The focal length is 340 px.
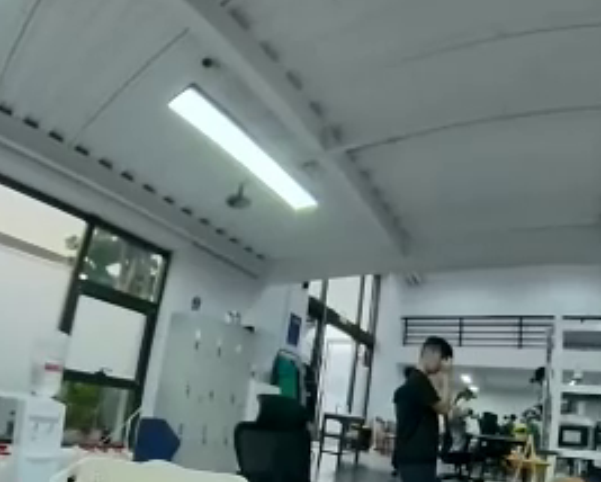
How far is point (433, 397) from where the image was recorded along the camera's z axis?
6.320 feet

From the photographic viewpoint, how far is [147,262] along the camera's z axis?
11.733 feet

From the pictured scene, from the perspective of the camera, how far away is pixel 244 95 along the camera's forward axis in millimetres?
2242

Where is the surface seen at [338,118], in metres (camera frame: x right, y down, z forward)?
(0.249, -0.815, 2.330)

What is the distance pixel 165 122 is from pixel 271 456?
2359 mm

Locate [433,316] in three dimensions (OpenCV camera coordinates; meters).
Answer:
(2.222, 1.163, 5.411)

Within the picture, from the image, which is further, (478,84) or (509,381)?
(509,381)

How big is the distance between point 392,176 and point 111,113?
2156 mm

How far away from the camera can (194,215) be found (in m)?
3.67

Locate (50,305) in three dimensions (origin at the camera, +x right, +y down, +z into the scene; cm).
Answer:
(-224.0, 44.0, 262.7)

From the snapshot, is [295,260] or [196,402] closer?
[196,402]

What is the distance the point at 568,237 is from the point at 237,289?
3.63 metres

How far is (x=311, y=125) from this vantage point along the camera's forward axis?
7.304 feet

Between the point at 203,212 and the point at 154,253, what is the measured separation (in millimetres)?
723

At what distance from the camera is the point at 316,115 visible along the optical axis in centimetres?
229.5

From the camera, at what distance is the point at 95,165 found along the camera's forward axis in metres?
2.90

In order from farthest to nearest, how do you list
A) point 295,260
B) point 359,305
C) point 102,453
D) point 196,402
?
point 359,305 → point 295,260 → point 196,402 → point 102,453

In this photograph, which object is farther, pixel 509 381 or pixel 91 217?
pixel 509 381

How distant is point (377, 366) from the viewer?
5.12 meters

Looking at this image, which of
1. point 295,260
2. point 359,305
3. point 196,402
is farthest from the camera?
point 359,305

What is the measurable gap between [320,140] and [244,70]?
66.6cm

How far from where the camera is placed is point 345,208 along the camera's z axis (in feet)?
10.60

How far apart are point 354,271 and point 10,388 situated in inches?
141.26
